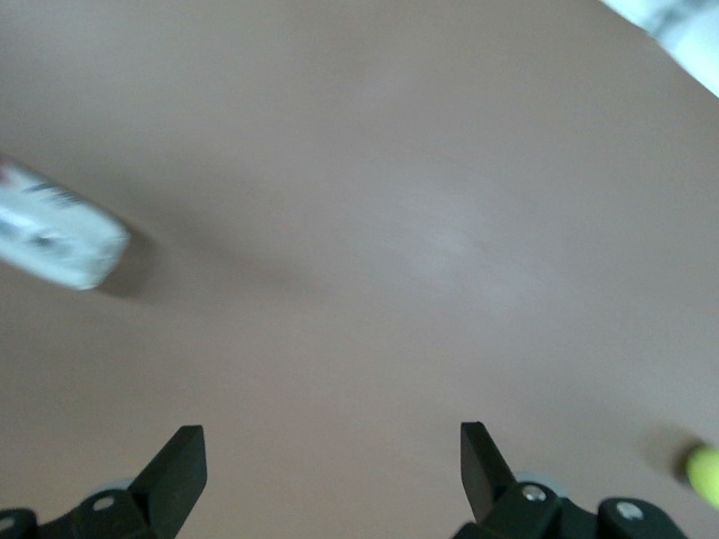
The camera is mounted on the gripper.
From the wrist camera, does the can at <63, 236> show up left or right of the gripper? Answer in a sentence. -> The lateral correction needed for the can at <63, 236> is to the left.
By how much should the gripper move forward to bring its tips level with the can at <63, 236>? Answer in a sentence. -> In the pointing direction, the distance still to close between the jaws and the can at <63, 236> is 21.1cm.
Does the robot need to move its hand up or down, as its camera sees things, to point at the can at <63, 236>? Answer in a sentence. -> In the camera picture, the jaws need to travel toward the can at <63, 236> by going up.
